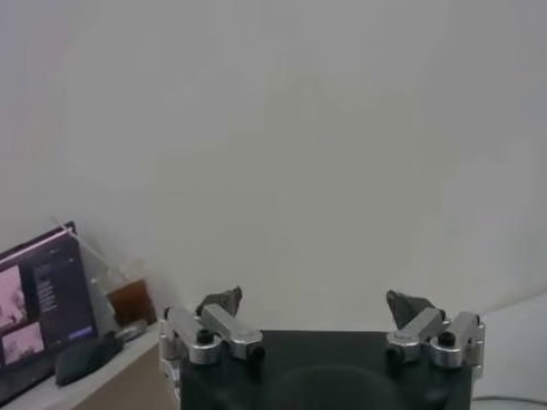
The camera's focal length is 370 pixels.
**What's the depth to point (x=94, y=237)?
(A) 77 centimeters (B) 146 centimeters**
A

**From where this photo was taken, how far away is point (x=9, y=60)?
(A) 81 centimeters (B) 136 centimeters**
A

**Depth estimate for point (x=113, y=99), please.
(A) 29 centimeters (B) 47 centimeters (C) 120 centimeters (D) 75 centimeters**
D

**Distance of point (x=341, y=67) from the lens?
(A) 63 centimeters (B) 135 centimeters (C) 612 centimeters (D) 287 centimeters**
A

